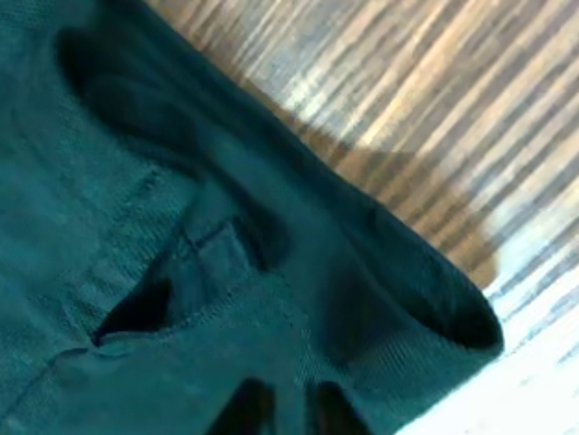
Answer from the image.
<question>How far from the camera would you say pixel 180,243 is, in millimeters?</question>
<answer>116 mm</answer>
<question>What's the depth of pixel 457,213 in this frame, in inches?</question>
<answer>4.3 in</answer>
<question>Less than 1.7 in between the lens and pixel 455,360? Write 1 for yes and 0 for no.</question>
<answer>0</answer>
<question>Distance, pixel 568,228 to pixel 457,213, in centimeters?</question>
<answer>1.9 cm</answer>
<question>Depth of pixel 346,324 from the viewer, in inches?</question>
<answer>4.4 in</answer>
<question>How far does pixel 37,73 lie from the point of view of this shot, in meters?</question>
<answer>0.109 m</answer>
